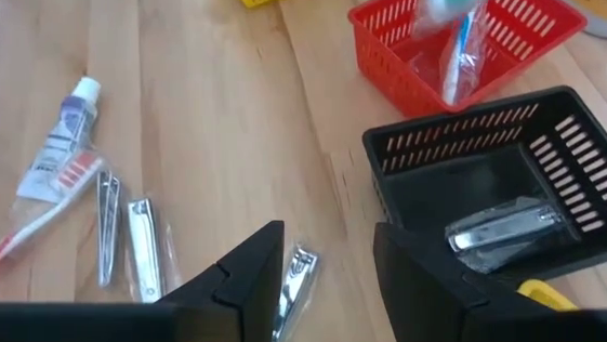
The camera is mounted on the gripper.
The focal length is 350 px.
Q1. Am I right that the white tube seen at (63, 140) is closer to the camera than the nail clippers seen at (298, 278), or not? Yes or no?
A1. no

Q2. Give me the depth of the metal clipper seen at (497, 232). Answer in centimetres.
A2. ~23.9 centimetres

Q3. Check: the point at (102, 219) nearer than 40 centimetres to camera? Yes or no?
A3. yes

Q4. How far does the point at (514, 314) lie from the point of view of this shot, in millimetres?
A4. ~55 millimetres

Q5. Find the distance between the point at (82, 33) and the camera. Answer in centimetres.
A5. ~33.0 centimetres

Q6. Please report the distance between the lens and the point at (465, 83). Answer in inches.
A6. ~9.4 inches

